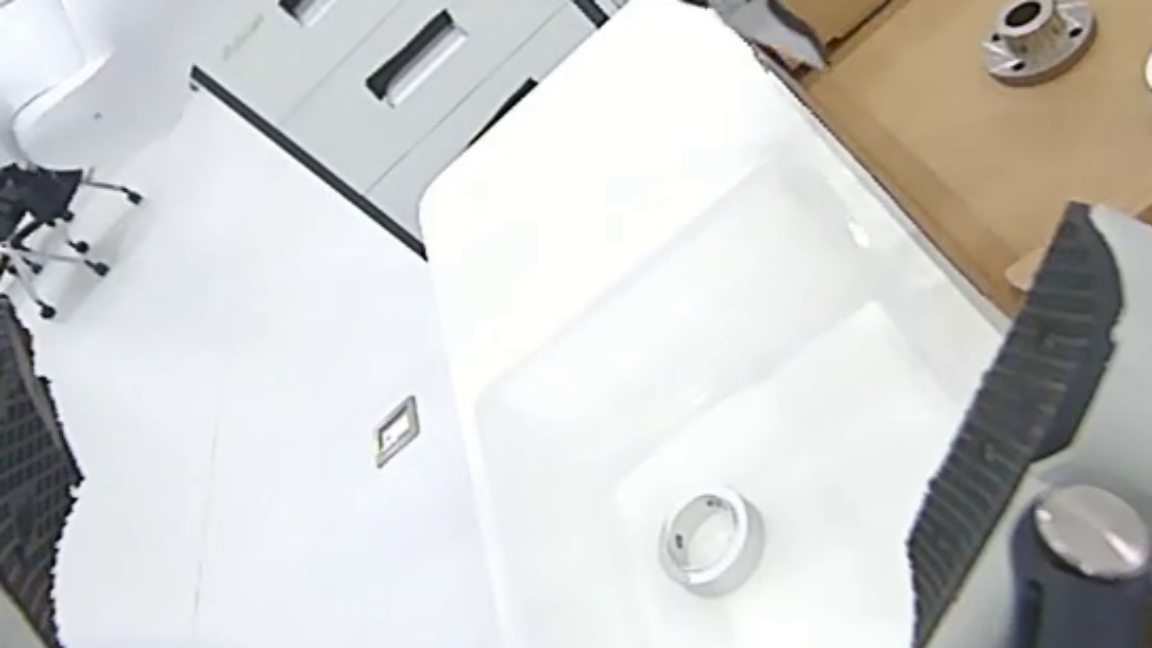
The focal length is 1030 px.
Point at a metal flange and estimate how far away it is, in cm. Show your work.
Location: (1038, 30)
Endpoints: (983, 56), (1093, 19)
Span in pixels = sqrt((1093 - 983)^2 + (56 - 19)^2) = 116 px
Actual span ≈ 5.5 cm
Distance from the camera = focal length * actual span / span in pixels = 1030 * 5.5 / 116 = 48.8 cm
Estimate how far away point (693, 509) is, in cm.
47.9
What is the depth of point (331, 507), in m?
2.094
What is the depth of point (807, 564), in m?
0.432
